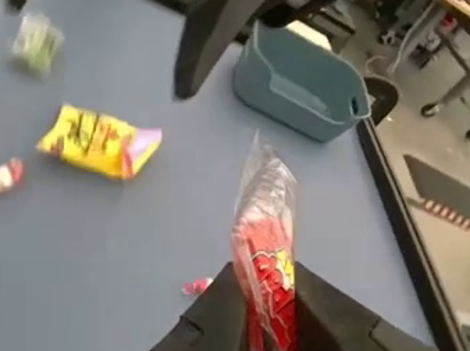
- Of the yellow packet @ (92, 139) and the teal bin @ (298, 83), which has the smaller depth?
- the yellow packet
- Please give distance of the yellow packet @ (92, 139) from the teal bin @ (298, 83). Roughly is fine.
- 32 centimeters
